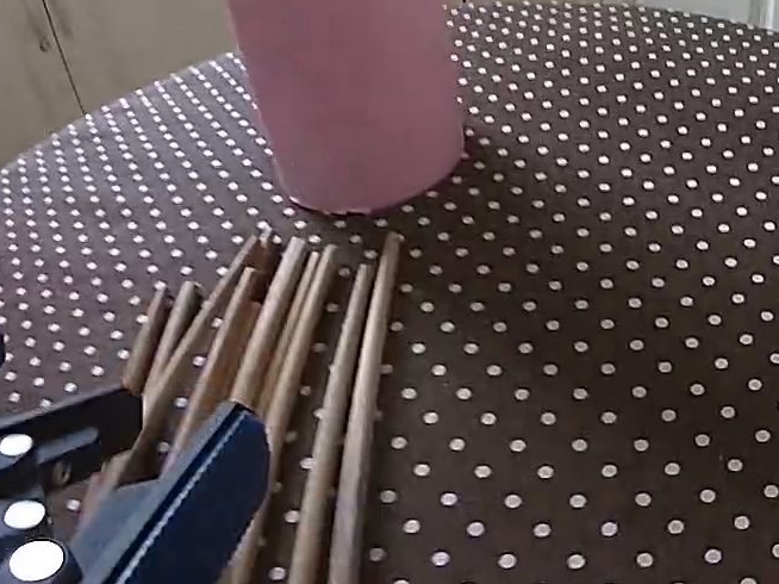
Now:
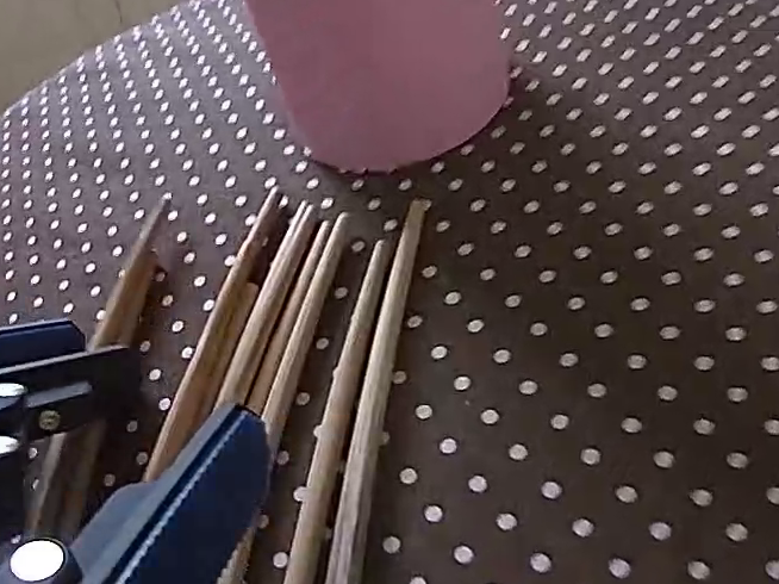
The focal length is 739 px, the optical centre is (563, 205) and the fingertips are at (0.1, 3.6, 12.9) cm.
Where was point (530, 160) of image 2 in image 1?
[486, 200]
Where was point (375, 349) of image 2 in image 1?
[365, 354]
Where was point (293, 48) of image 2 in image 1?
[284, 108]
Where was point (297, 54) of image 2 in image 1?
[287, 113]
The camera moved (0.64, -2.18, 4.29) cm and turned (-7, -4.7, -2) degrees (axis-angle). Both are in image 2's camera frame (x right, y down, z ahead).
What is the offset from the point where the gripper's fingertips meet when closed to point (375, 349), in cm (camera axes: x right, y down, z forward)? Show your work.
In image 1: (365, 354)
Lens distortion: small
With the camera's turn undone = (365, 354) rotated by (7, 4.7, 2) degrees = (428, 254)
Shift in y = 254 - 349 = -95 px
Pixels from centre = 254 - 205 = 49 px
Depth = (focal length · move down - pixels from centre · move ahead) / shift = (739 · (-2.18) - 49 · 4.29) / (-95) = (-1611.02 - 210.21) / (-95) = -1821.23 / (-95) = 19.2 cm
Right of the camera ≈ -5.1 cm
Down from the camera ≈ 3.9 cm
Offset = (right, down, depth) - fingertips = (-5.1, 3.9, 19.2) - (0.1, 3.6, 12.9) = (-5.2, 0.3, 6.3) cm
Would closing now pinch that exact spot? no
